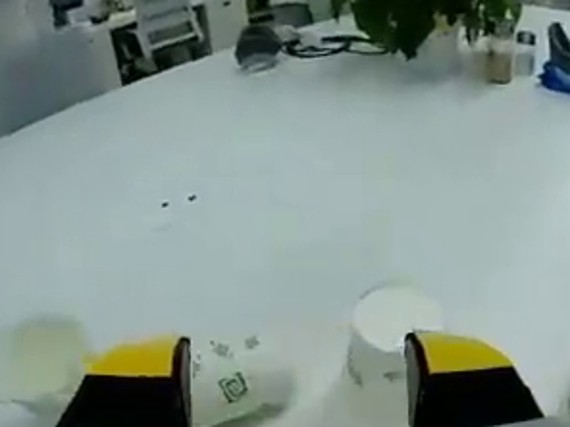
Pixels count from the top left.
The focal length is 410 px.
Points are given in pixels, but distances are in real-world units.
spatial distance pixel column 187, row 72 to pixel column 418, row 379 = 1018 mm
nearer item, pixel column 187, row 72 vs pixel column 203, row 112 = Pixel column 203, row 112
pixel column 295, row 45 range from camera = 1043 mm
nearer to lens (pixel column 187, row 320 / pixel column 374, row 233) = Pixel column 187, row 320
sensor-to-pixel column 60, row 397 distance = 188 mm
